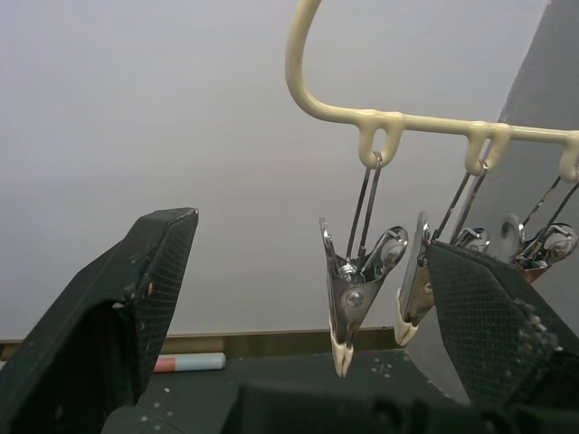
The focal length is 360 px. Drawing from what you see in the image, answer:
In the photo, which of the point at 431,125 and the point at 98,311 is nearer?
the point at 98,311

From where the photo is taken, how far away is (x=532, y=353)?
2.47 inches

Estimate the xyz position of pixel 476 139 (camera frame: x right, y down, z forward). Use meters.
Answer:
(0.100, -0.042, 0.190)

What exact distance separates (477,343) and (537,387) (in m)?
0.015

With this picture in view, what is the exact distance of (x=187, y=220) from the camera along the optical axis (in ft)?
0.293

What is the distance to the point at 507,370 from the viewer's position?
6.8 centimetres

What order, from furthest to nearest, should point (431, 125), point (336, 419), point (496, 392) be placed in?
point (431, 125) > point (496, 392) > point (336, 419)

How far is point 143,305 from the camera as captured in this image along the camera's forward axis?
0.065m

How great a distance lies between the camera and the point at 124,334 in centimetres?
6.3

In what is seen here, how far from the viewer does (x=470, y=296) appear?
8.2 centimetres

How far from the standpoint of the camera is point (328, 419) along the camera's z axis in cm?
4.9

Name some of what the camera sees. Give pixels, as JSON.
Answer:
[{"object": "small metal clips", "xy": [357, 294]}]

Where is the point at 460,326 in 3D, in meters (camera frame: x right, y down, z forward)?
(0.041, 0.026, 0.085)

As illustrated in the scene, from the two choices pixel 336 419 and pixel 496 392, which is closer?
pixel 336 419

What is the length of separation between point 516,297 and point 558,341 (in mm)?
11

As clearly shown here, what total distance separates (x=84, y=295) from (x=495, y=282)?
0.266 feet

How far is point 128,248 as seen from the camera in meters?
0.072

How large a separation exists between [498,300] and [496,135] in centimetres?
14.7
